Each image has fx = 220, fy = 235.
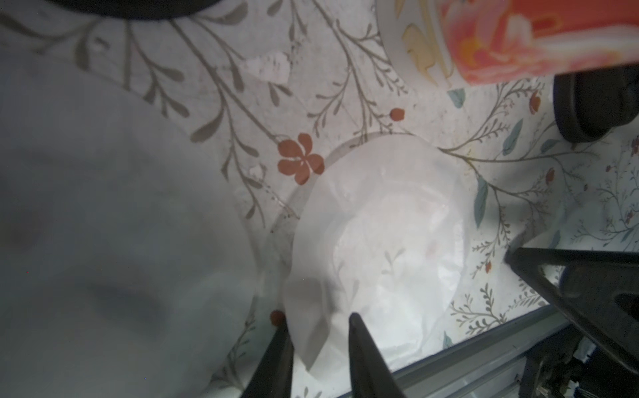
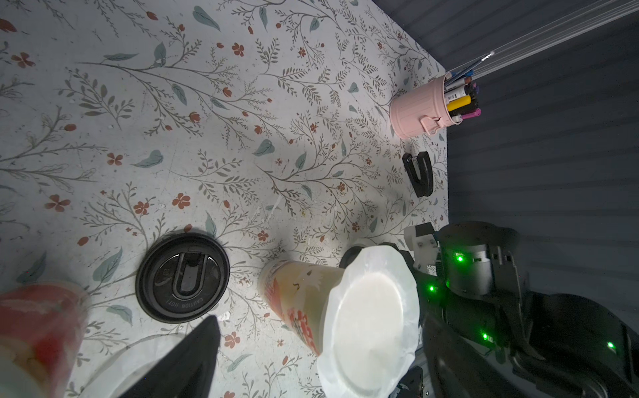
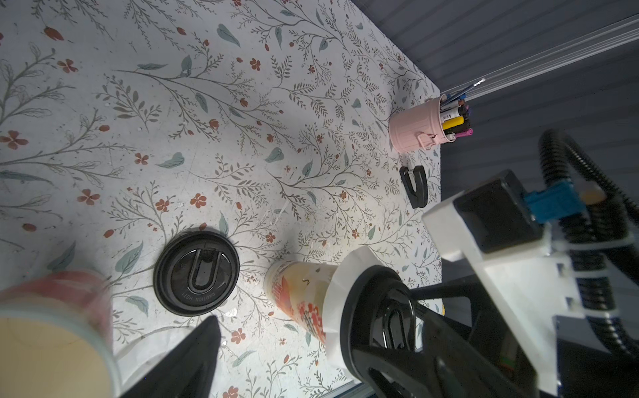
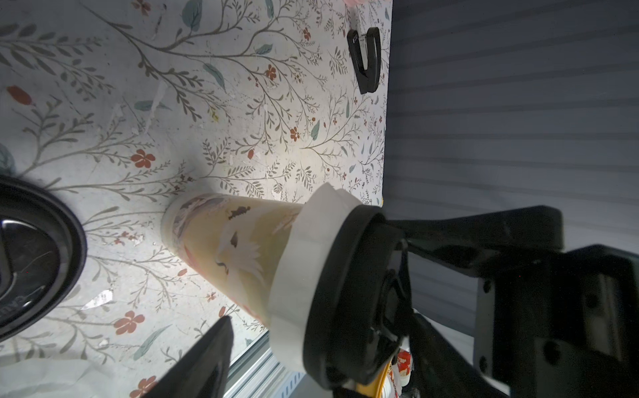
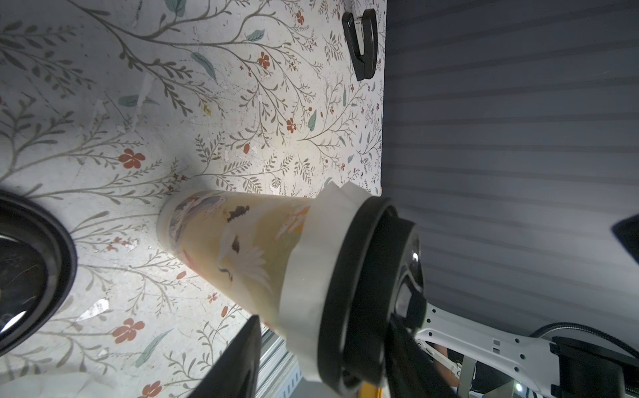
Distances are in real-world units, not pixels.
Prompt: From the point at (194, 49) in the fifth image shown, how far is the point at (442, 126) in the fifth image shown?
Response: Around 56.9 cm

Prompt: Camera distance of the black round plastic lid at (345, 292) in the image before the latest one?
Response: Around 7.8 cm

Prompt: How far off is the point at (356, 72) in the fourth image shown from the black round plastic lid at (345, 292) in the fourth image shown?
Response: Around 43.2 cm

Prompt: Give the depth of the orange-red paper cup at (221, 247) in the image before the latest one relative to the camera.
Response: Around 12.5 cm

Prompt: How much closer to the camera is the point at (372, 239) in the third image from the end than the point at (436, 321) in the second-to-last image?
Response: 23.3 cm

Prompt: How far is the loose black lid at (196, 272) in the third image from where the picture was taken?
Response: Around 24.7 cm

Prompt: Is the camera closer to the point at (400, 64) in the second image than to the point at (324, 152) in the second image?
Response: Nope

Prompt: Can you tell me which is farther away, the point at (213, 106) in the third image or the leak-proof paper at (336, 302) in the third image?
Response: The point at (213, 106) in the third image

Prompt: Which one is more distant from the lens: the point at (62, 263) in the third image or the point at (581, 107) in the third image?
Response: The point at (581, 107) in the third image

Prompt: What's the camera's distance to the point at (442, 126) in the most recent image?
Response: Around 56.8 cm

